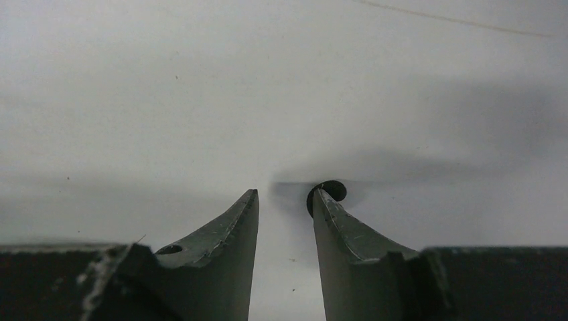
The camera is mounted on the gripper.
(1) Give the depth of the spot at pixel (x=315, y=101) relative to the camera. [m] Leave out the unit.
Solution: 0.147
(2) Which is at a greater distance from the camera, the spot at pixel (x=283, y=307) or the spot at pixel (x=341, y=292)?
Solution: spot at pixel (x=283, y=307)
(3) What's the camera's distance to the spot at pixel (x=360, y=179)? [m] Leave out the unit.
Solution: 0.170
